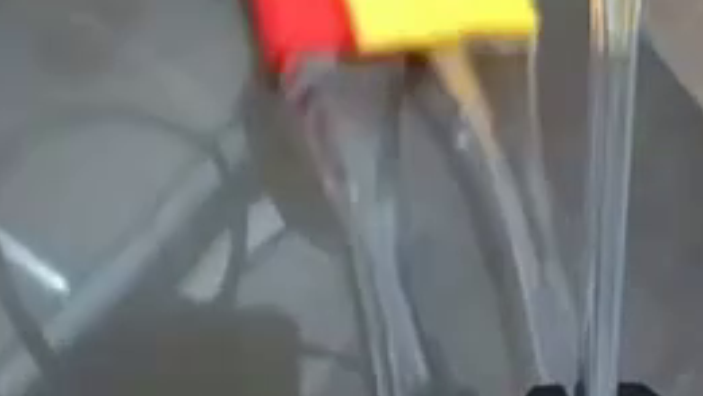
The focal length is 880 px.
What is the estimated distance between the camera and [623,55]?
0.15 metres

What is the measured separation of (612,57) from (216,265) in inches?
3.02

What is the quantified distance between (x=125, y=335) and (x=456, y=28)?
65 millimetres

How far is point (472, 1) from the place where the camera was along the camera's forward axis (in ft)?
0.44

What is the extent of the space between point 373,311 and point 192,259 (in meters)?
0.03

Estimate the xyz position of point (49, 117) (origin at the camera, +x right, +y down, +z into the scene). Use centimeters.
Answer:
(-4.1, -1.1, 13.1)

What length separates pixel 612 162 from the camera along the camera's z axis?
148mm

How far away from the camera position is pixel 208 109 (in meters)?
0.14

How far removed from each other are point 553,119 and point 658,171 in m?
0.02

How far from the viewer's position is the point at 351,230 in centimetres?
13.6

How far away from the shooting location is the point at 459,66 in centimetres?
14.4

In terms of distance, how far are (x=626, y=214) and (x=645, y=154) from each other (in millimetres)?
12

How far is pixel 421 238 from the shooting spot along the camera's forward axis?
138 mm

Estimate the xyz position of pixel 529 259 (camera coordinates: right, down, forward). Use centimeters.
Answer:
(2.9, 1.0, 14.1)

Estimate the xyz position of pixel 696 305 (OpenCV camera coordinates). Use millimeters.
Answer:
(61, 19, 146)

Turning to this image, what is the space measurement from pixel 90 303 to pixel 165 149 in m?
0.02

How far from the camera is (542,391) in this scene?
3.92 inches

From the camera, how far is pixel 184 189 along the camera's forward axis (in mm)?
132
